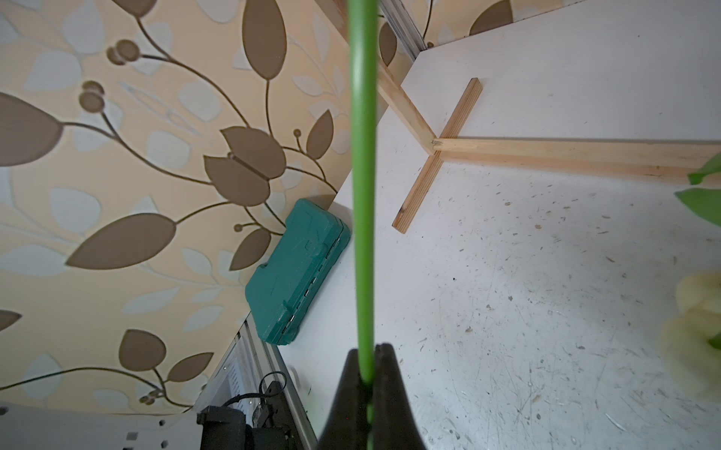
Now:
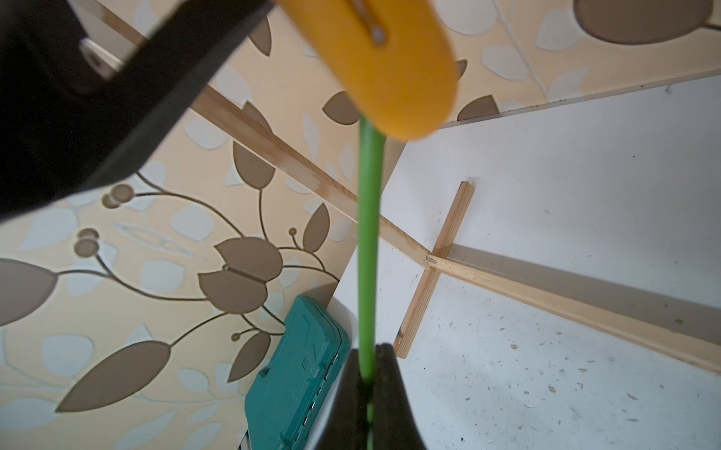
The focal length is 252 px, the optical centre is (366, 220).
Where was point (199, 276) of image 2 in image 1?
[205, 158]
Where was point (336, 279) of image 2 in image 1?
[335, 191]
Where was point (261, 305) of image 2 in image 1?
[264, 202]
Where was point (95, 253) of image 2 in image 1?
[100, 110]
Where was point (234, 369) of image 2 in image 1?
[236, 259]
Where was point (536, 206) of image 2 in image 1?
[541, 91]
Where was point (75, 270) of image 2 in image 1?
[80, 124]
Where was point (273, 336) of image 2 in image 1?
[273, 235]
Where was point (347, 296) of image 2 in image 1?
[346, 198]
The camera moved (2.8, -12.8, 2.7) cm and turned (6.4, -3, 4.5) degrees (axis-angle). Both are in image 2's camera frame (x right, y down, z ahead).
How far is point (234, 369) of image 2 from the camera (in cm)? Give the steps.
Same point in image 1: (236, 259)
Lens distortion: small, but non-square pixels can throw off triangulation
Depth ≈ 52.9 cm
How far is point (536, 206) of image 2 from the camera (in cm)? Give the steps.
Same point in image 1: (541, 91)
Lens distortion: small, but non-square pixels can throw off triangulation
Depth ≈ 32.2 cm
